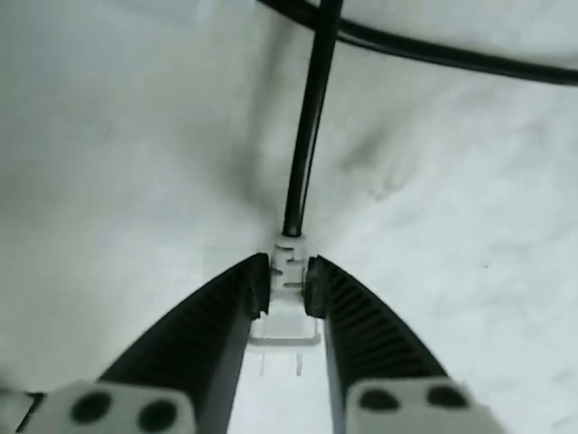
- the spot at pixel (212, 376) compared to the spot at pixel (166, 92), nearer: The spot at pixel (212, 376)
- the small white two-prong plug at (286, 312) distance from viewpoint: 12.7 cm
- d(the spot at pixel (439, 49), the small white two-prong plug at (286, 312)): 8.8 cm
- the spot at pixel (21, 198) depth from viewpoint: 13.1 cm
- measured depth of the spot at pixel (491, 79): 11.9 cm
- camera-to-spot at pixel (80, 280) distance: 14.5 cm
- distance from camera to the spot at pixel (439, 49): 11.4 cm
